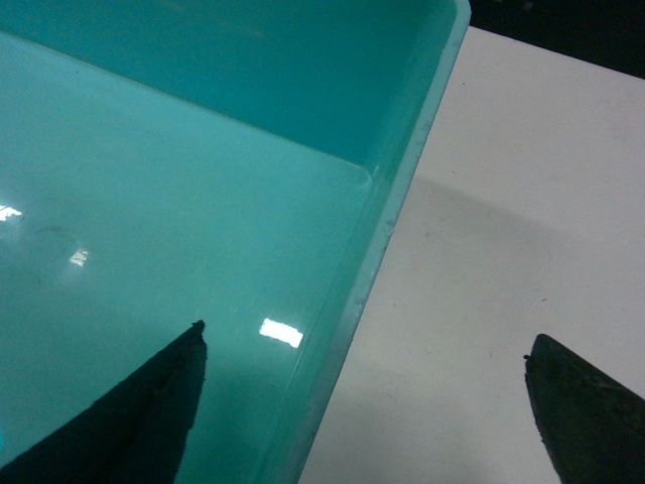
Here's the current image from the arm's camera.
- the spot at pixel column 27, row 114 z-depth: 20.9 centimetres
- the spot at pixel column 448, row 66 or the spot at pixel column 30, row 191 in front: the spot at pixel column 448, row 66
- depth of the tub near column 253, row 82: 18.9 centimetres
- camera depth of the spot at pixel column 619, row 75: 25.8 centimetres
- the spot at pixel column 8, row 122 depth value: 20.6 centimetres
